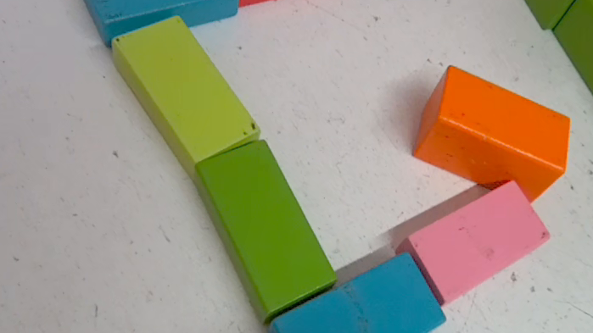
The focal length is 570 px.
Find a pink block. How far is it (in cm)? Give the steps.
Location: (490, 232)
Endpoints: (454, 212), (493, 275)
Apparent size = √((493 − 454)² + (275 − 212)²) = 74 px
Real size ≈ 2.8 cm
Depth = focal length × real size ÷ apparent size = 570 × 2.8 ÷ 74 = 21.6 cm
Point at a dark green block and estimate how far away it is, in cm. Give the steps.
Location: (287, 271)
Endpoints: (224, 152), (300, 301)
Apparent size = √((300 − 224)² + (301 − 152)²) = 167 px
Real size ≈ 6.1 cm
Depth = focal length × real size ÷ apparent size = 570 × 6.1 ÷ 167 = 20.8 cm
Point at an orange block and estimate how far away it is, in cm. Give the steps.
Location: (490, 137)
Endpoints: (425, 107), (565, 169)
Apparent size = √((565 − 425)² + (169 − 107)²) = 153 px
Real size ≈ 6.3 cm
Depth = focal length × real size ÷ apparent size = 570 × 6.3 ÷ 153 = 23.5 cm
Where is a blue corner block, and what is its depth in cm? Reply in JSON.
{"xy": [343, 331], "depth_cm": 19.9}
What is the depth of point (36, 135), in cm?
21.4
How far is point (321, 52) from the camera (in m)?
0.266
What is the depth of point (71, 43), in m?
0.234
